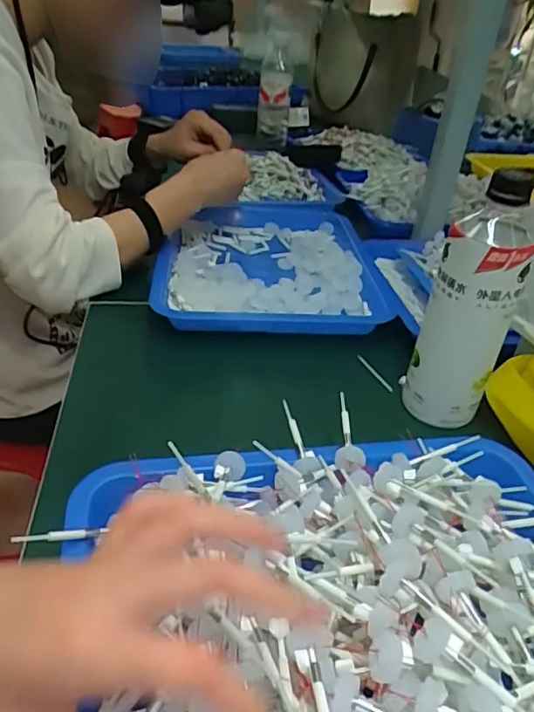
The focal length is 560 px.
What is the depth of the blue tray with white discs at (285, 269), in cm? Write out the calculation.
Endpoints: (148, 302), (390, 309)
Real span ≈ 30.7 cm
Span in the image = √((390 - 148)² + (309 - 302)²) = 242 px
Distance = focal length · real span / span in the image = 560 · 30.7 / 242 = 71.0 cm
